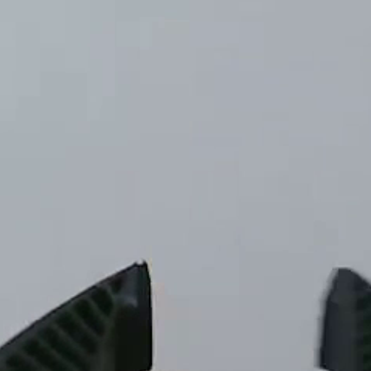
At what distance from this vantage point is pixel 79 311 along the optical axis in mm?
113

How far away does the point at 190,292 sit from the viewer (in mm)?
453

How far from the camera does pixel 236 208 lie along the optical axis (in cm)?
41.5

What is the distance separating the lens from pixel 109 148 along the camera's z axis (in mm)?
411

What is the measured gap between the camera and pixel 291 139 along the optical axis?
0.39m

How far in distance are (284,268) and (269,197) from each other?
0.05 meters

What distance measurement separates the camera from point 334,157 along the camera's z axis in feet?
1.27

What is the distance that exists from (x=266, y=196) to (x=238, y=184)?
0.059ft

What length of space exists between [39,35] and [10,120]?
59 millimetres

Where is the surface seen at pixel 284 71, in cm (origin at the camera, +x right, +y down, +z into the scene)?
(5.3, -6.0, 36.7)

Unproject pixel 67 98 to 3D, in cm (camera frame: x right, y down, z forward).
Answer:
(-6.7, -5.0, 39.9)

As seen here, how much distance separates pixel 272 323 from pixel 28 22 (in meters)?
0.24

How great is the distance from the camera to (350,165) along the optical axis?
1.272ft

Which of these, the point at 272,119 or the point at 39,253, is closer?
the point at 272,119

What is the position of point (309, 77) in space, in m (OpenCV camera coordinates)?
(0.066, -0.057, 0.366)

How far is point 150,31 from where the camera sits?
37.0 centimetres

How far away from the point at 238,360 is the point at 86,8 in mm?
250

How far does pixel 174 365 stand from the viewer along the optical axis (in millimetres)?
487

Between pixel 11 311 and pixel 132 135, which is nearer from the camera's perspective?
pixel 132 135
